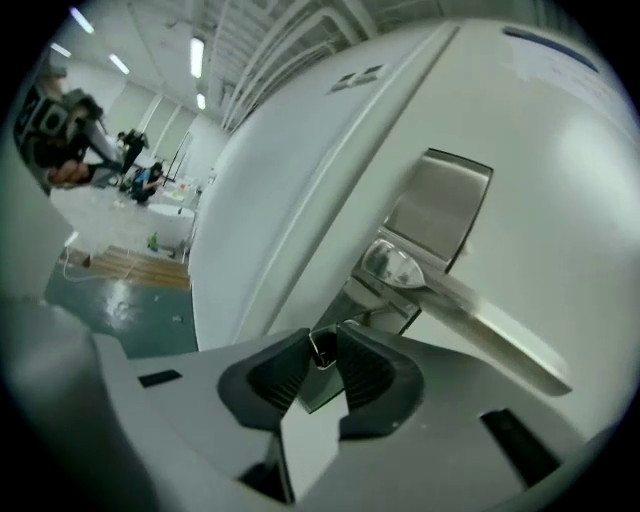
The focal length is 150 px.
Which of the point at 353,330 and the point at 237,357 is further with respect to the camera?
the point at 353,330

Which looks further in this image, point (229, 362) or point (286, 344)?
point (286, 344)

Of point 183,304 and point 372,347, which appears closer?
point 372,347

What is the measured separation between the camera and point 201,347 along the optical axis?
595 mm

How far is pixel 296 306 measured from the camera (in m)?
0.193

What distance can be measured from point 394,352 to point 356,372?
3.7 cm

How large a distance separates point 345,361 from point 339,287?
0.079 meters

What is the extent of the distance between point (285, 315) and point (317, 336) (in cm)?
11.5

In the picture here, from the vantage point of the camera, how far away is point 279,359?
0.069 meters

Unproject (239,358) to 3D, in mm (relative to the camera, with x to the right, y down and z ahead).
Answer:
(-37, 48, 56)

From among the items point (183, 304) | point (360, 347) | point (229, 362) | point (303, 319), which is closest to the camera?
point (229, 362)

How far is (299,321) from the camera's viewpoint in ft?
0.605

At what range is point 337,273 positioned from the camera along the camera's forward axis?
168mm

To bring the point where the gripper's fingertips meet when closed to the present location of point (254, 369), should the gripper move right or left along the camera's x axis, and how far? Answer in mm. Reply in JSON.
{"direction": "left", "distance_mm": 22}

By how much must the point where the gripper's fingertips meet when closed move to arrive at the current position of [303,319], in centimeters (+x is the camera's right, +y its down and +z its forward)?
(-1.5, 3.2, 7.5)

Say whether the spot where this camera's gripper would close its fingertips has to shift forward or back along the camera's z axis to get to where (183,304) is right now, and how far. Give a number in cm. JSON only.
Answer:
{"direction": "forward", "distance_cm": 73.8}

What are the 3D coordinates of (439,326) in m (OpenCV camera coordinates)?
(0.097, 0.060, 0.097)

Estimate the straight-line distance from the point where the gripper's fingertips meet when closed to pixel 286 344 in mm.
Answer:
31

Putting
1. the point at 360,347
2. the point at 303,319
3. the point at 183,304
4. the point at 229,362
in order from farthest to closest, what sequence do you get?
the point at 183,304, the point at 303,319, the point at 360,347, the point at 229,362

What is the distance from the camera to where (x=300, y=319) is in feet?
0.604

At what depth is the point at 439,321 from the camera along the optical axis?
0.322 feet

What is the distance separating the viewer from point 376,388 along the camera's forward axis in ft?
0.201

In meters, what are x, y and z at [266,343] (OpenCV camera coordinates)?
(-0.030, 0.051, 0.074)

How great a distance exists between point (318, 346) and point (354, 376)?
33 mm

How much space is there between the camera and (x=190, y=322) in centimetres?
76.4

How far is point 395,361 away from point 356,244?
12.3cm
